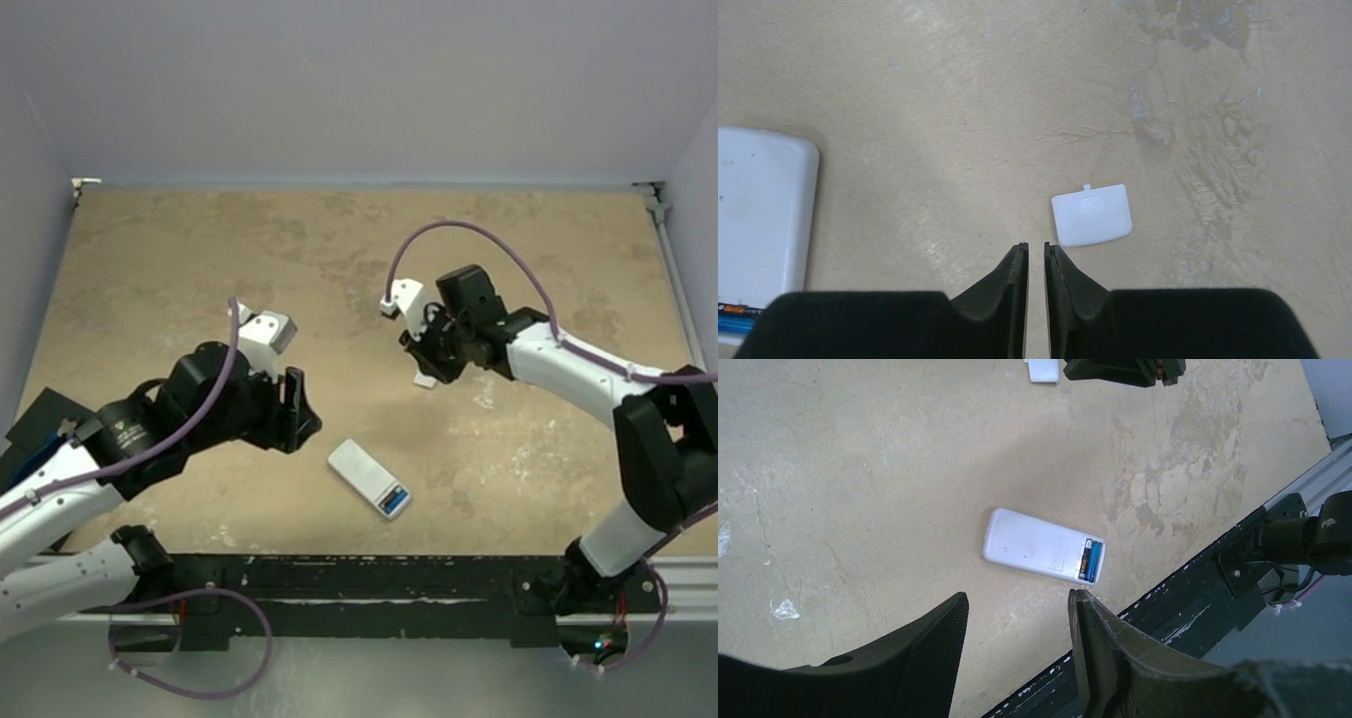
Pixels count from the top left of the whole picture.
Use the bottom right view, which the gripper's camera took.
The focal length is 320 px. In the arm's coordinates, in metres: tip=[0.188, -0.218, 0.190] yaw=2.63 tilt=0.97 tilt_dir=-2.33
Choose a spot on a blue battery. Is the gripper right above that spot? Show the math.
Blue battery: pixel (1092, 562)
Spot straight below the gripper: (969, 580)
Error right in the image ≈ 0.130 m
Error up in the image ≈ 0.018 m
Image right, in the arm's axes = (cos(yaw), sin(yaw)) = (cos(2.63), sin(2.63)) = (-0.872, 0.490)
Image up, in the arm's axes = (-sin(yaw), cos(yaw)) = (-0.490, -0.872)
Move = error right × image right + error up × image up = 0.130 × (-0.872, 0.490) + 0.018 × (-0.490, -0.872) = (-0.122, 0.048) m
New position = tip + move = (0.188, -0.218) + (-0.122, 0.048) = (0.066, -0.170) m
Distance to move = √((-0.122)² + 0.048²) = 0.131 m
Lined up (within 0.02 m)? 0.131 ≥ 0.02, so no
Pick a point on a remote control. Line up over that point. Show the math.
Remote control: pixel (1044, 555)
Spot straight below the gripper: (969, 580)
Error right in the image ≈ 0.072 m
Error up in the image ≈ 0.025 m
Image right, in the arm's axes = (cos(yaw), sin(yaw)) = (cos(2.63), sin(2.63)) = (-0.872, 0.490)
Image up, in the arm's axes = (-sin(yaw), cos(yaw)) = (-0.490, -0.872)
Move = error right × image right + error up × image up = 0.072 × (-0.872, 0.490) + 0.025 × (-0.490, -0.872) = (-0.075, 0.013) m
New position = tip + move = (0.188, -0.218) + (-0.075, 0.013) = (0.113, -0.205) m
Distance to move = √((-0.075)² + 0.013²) = 0.076 m
Lined up before the move (within 0.02 m)? 0.076 ≥ 0.02, so no
